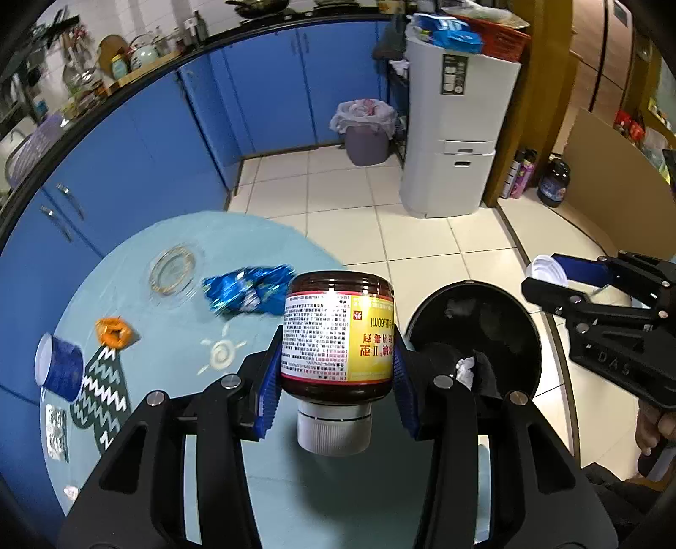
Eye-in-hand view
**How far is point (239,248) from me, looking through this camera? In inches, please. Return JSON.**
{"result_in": 9.7}

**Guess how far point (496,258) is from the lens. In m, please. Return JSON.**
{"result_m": 0.901}

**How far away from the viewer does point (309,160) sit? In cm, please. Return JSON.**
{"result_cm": 135.9}

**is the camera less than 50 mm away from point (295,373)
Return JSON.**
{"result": false}

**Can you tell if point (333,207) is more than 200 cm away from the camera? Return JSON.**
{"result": false}

